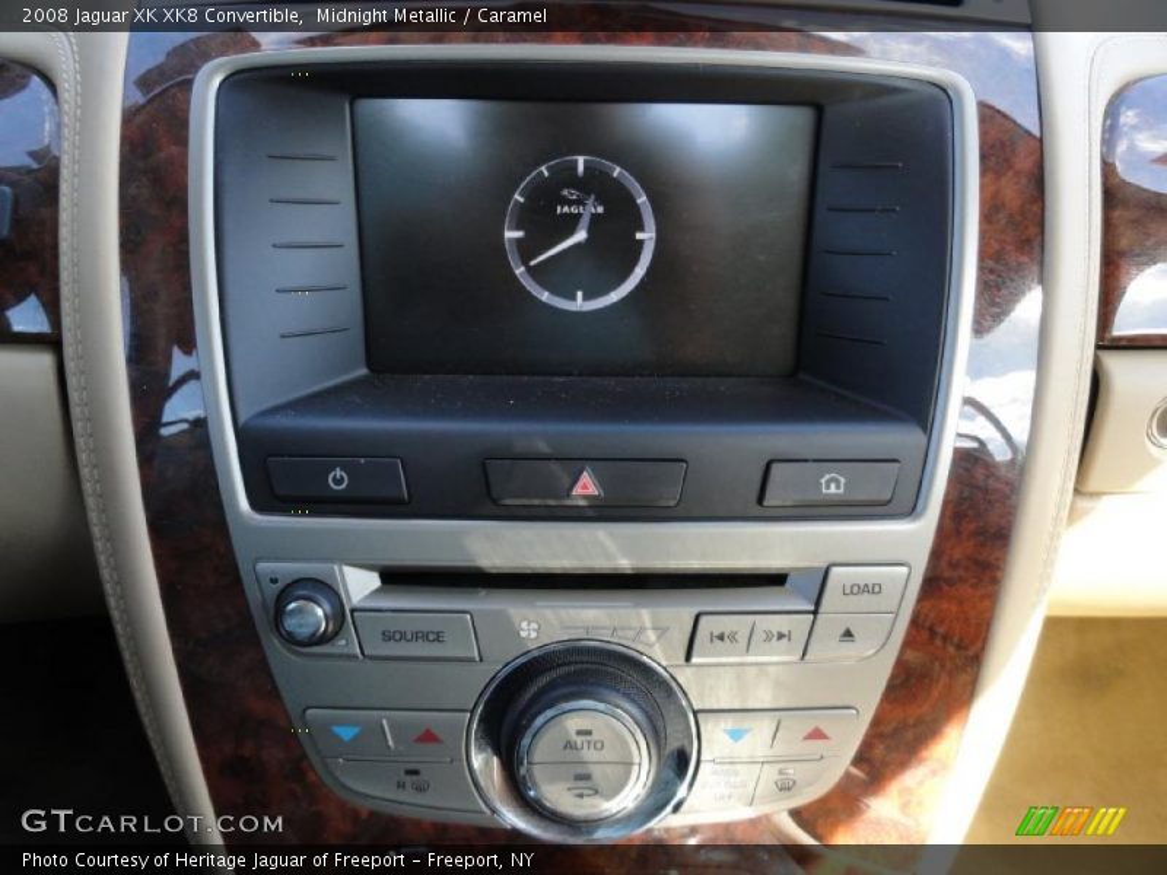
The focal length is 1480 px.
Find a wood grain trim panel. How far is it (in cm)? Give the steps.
Position in the image: (945, 588)
Endpoints: (143, 486), (1026, 428)
Size in the image = √((1026 - 143)² + (486 - 428)²) = 885 px
Real size ≈ 27.4 cm
Depth = focal length · real size / size in the image = 1480 · 27.4 / 885 = 45.8 cm
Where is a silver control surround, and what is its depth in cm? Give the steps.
Position in the image: (575, 541)
Endpoints: (225, 506), (931, 541)
Size in the image = √((931 - 225)² + (541 - 506)²) = 707 px
Real size ≈ 21.9 cm
Depth = focal length · real size / size in the image = 1480 · 21.9 / 707 = 45.8 cm
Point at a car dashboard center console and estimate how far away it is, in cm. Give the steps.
Position in the image: (582, 414)
Endpoints: (547, 53), (611, 834)
Size in the image = √((611 - 547)² + (834 - 53)²) = 784 px
Real size ≈ 24.6 cm
Depth = focal length · real size / size in the image = 1480 · 24.6 / 784 = 46.4 cm
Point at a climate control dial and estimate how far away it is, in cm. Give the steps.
Position in the image: (582, 741)
Endpoints: (471, 747), (696, 738)
Size in the image = √((696 - 471)² + (747 - 738)²) = 225 px
Real size ≈ 7.1 cm
Depth = focal length · real size / size in the image = 1480 · 7.1 / 225 = 46.7 cm
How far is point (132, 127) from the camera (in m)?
0.445
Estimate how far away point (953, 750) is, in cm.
49.1
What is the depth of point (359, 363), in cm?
48.4
